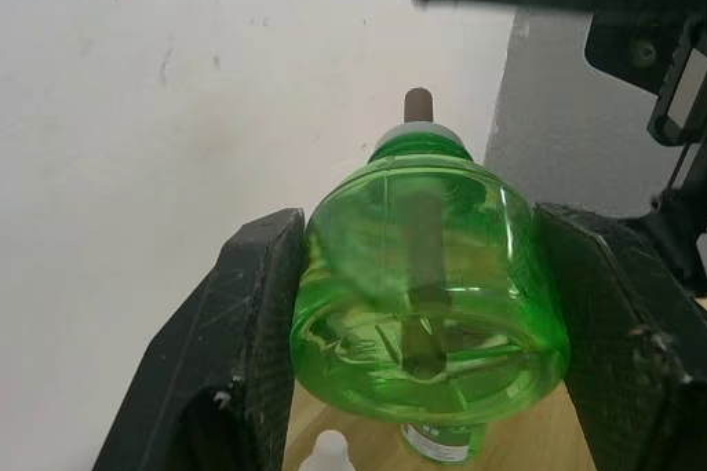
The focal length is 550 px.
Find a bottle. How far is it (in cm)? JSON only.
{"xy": [427, 324], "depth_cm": 7.6}
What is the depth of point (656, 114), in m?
0.142
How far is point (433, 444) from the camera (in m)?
0.270
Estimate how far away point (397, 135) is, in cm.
11.1
